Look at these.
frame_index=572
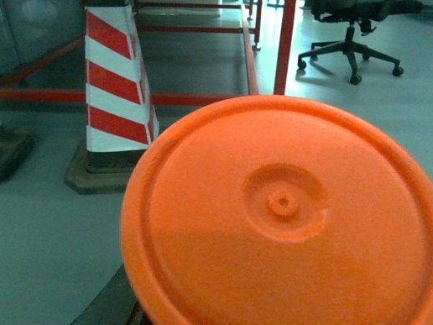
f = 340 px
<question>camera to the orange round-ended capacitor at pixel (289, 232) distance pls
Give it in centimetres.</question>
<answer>6.6</answer>
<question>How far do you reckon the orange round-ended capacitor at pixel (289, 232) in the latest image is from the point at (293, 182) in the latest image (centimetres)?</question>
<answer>1.0</answer>
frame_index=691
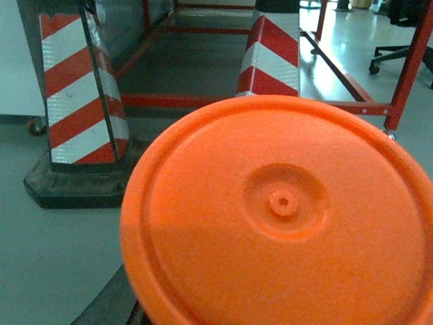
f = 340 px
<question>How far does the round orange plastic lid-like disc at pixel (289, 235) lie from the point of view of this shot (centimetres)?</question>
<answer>6.6</answer>
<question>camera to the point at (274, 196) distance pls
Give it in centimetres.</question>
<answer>6.7</answer>
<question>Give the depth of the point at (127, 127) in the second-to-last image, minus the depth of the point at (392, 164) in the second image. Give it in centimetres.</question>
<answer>97.1</answer>
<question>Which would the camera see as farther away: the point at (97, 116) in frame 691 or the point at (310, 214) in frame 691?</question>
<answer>point at (97, 116) in frame 691</answer>
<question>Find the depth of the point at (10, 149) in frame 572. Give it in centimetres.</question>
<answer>113.4</answer>
